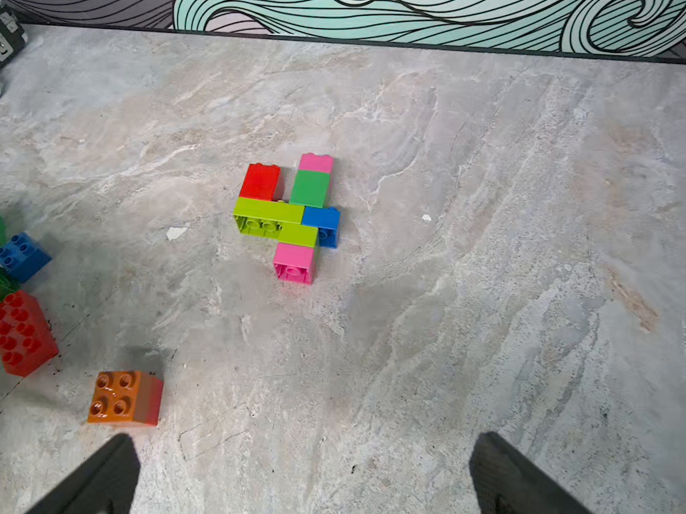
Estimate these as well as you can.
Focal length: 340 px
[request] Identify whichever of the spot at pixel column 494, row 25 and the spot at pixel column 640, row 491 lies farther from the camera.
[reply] the spot at pixel column 494, row 25
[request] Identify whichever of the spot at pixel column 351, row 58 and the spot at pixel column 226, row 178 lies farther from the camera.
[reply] the spot at pixel column 351, row 58
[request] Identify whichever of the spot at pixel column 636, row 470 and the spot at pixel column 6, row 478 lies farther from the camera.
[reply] the spot at pixel column 636, row 470
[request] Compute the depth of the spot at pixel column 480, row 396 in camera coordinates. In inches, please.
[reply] 11.0in
